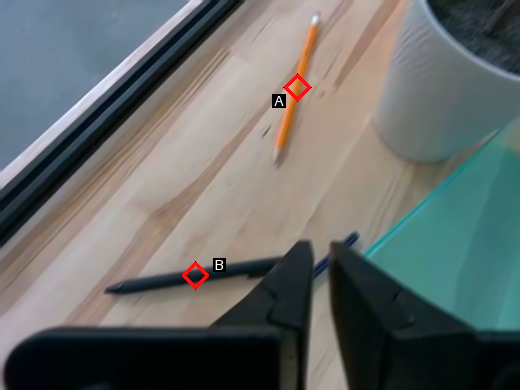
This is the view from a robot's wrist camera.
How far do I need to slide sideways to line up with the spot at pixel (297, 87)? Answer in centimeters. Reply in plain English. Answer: About 0.8 cm left.
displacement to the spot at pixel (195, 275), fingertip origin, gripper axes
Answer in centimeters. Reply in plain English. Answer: Travel 8.4 cm left, 8.9 cm down and 12.9 cm forward.
